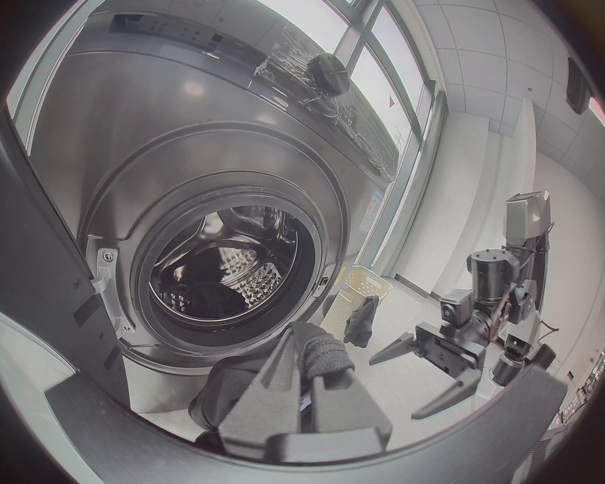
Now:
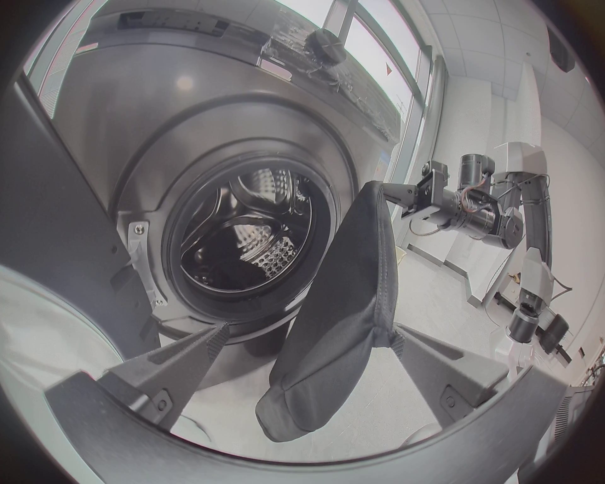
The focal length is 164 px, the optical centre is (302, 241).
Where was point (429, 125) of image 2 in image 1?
[425, 158]
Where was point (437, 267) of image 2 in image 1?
[424, 299]
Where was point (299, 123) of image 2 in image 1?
[290, 157]
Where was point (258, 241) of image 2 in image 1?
[242, 265]
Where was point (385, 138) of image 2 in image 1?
[380, 176]
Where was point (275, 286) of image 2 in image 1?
[252, 318]
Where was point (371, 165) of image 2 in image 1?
[364, 203]
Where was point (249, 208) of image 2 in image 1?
[235, 231]
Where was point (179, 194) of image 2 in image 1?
[152, 225]
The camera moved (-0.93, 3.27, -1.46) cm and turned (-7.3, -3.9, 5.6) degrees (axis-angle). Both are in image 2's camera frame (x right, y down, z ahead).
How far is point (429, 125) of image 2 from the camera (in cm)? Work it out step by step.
Same point in image 1: (425, 158)
Lens distortion: too large to triangulate
Estimated depth ≈ 143.6 cm
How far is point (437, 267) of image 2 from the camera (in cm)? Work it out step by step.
Same point in image 1: (424, 299)
Lens distortion: too large to triangulate
Estimated depth ≈ 188.9 cm
